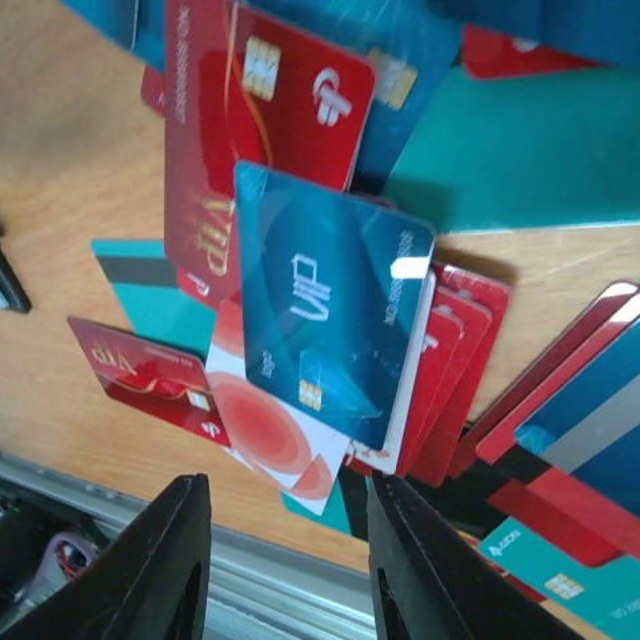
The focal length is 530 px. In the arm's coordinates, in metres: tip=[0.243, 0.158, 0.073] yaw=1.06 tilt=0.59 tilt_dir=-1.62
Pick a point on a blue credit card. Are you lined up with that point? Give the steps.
Blue credit card: at (335, 263)
Going straight down, the gripper lands at: (404, 328)
Gap right in the image: about -0.020 m
Gap up in the image: about 0.012 m
Image right, in the arm's axes = (cos(yaw), sin(yaw)) = (cos(1.06), sin(1.06)) = (0.489, 0.872)
Image up, in the arm's axes = (-sin(yaw), cos(yaw)) = (-0.872, 0.489)
Move = gap right * image right + gap up * image up = -0.020 * (0.489, 0.872) + 0.012 * (-0.872, 0.489) = (-0.020, -0.012) m
Goal = tip + move = (0.243, 0.158) + (-0.020, -0.012) = (0.223, 0.146) m
Length of the move = sqrt((-0.020)^2 + (-0.012)^2) = 0.023 m
Lined up (within 0.02 m)? 0.023 >= 0.02, so no
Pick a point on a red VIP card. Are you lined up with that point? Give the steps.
Red VIP card: at (250, 74)
Going straight down, the gripper lands at: (404, 328)
Gap right in the image: about -0.044 m
Gap up in the image: about 0.053 m
Image right, in the arm's axes = (cos(yaw), sin(yaw)) = (cos(1.06), sin(1.06)) = (0.489, 0.872)
Image up, in the arm's axes = (-sin(yaw), cos(yaw)) = (-0.872, 0.489)
Move = gap right * image right + gap up * image up = -0.044 * (0.489, 0.872) + 0.053 * (-0.872, 0.489) = (-0.068, -0.012) m
Goal = tip + move = (0.243, 0.158) + (-0.068, -0.012) = (0.175, 0.146) m
Length of the move = sqrt((-0.068)^2 + (-0.012)^2) = 0.069 m
Lined up (within 0.02 m)? 0.069 >= 0.02, so no
